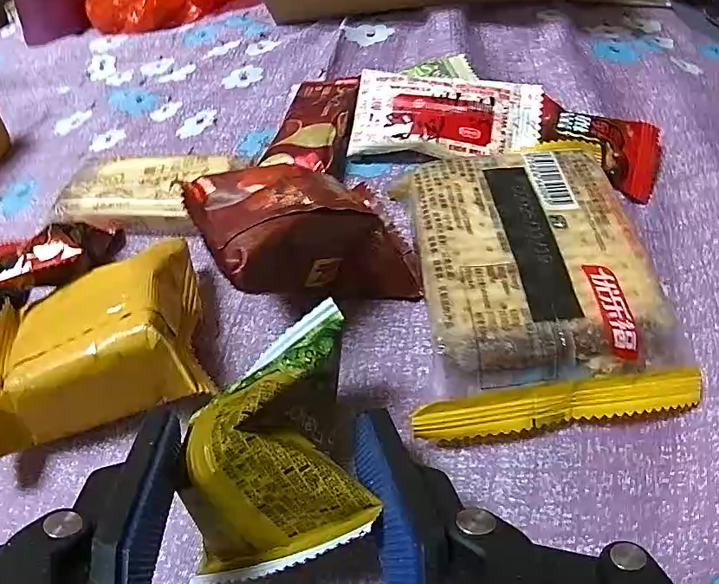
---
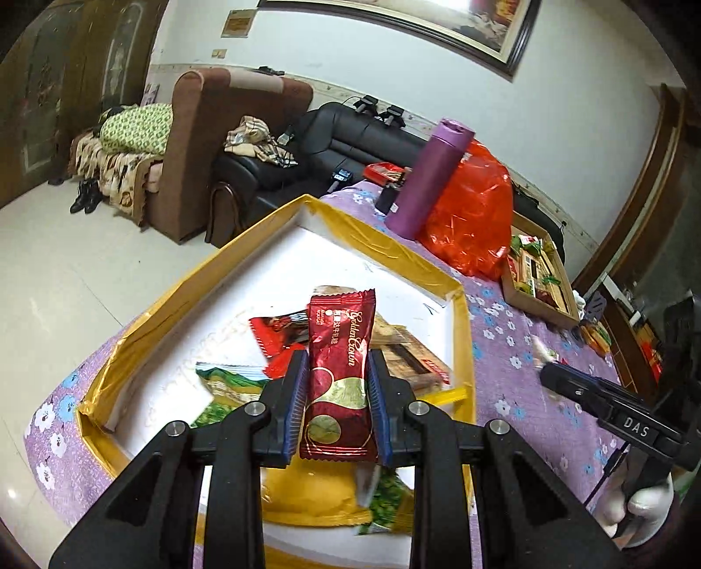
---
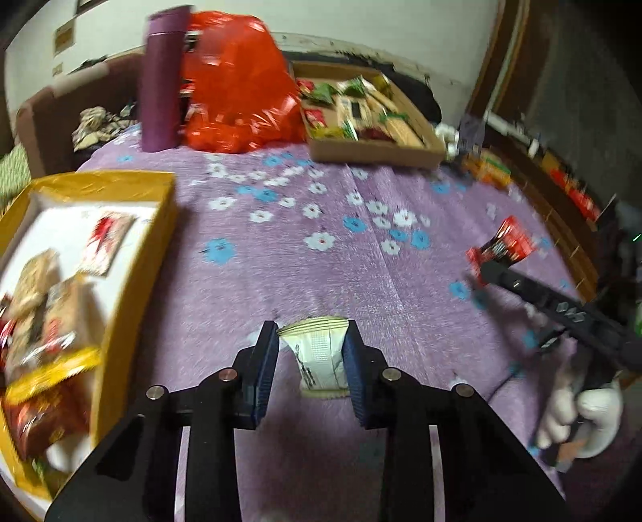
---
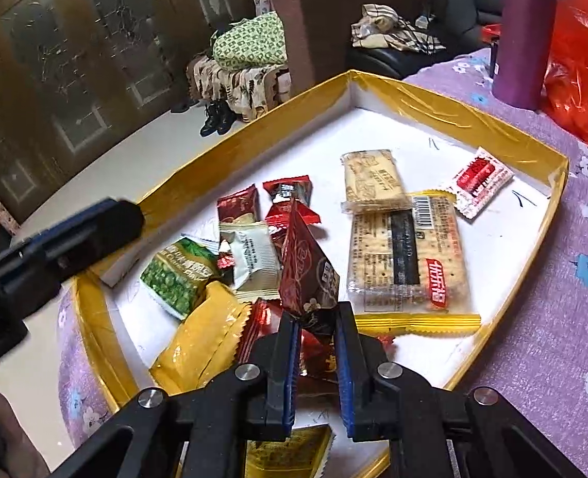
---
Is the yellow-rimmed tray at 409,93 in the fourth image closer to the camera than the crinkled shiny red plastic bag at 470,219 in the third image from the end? Yes.
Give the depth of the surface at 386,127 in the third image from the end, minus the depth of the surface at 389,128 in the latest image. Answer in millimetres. 1107 mm.
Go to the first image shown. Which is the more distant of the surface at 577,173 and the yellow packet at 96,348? The surface at 577,173.
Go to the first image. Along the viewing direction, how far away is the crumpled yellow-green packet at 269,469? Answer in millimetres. 103 mm.
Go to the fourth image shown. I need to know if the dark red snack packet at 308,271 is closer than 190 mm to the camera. Yes.
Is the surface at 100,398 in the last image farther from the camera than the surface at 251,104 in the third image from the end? No.
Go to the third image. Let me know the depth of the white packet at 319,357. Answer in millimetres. 112 mm.
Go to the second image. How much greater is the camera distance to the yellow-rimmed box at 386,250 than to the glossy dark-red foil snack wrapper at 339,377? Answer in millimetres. 209 mm.
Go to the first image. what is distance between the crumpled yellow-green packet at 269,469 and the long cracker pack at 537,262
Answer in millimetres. 90 mm.
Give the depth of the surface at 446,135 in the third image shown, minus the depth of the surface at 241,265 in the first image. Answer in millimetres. 271 mm.
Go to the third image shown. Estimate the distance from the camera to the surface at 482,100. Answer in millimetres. 1025 mm.
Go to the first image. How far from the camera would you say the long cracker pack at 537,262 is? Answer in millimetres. 143 mm.
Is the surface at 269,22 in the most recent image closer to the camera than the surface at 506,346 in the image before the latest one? No.
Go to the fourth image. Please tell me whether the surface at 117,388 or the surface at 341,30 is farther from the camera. The surface at 341,30.
